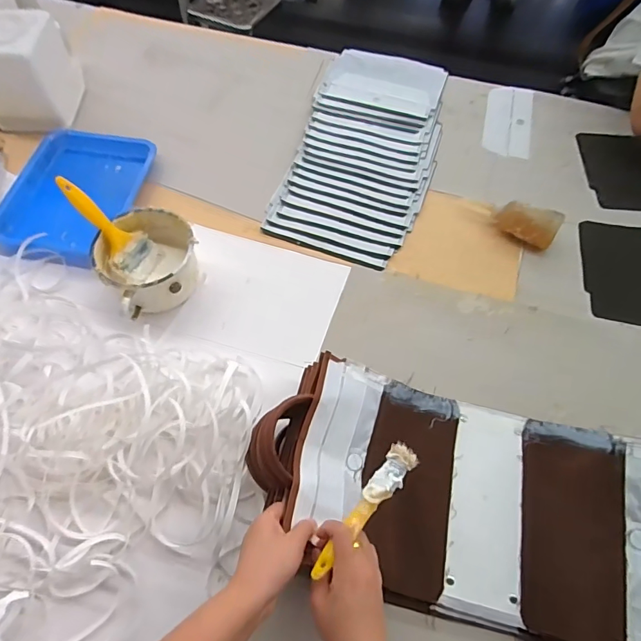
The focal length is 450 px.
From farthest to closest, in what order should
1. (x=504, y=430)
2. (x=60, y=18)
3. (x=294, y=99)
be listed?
1. (x=60, y=18)
2. (x=294, y=99)
3. (x=504, y=430)

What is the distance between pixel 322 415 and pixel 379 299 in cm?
26.5

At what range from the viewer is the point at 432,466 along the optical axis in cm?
58.1

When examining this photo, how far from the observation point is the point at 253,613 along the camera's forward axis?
38.0cm

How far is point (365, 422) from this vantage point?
58.4cm

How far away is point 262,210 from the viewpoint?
83.0 centimetres

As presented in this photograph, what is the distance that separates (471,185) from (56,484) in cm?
85.0

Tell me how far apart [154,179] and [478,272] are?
0.623 meters

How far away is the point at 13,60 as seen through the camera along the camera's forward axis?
2.636 ft

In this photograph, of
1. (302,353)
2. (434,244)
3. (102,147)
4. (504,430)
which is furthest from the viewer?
(102,147)

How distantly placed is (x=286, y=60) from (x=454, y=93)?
400mm

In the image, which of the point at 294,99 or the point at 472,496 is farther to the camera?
the point at 294,99

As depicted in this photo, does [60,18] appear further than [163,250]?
Yes

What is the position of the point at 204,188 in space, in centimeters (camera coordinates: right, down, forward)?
(-22.0, -25.1, 84.9)

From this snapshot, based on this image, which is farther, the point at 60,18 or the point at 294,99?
the point at 60,18

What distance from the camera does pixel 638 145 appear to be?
3.106 feet

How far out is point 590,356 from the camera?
2.348 feet

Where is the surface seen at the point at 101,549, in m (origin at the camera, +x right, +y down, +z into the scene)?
(-0.268, 0.279, 0.544)

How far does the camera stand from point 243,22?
182.0 centimetres

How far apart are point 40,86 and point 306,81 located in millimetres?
541

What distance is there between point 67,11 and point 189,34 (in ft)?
1.092

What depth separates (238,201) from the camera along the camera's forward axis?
0.838 meters

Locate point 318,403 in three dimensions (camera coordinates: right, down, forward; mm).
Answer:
(-3, 102, 550)
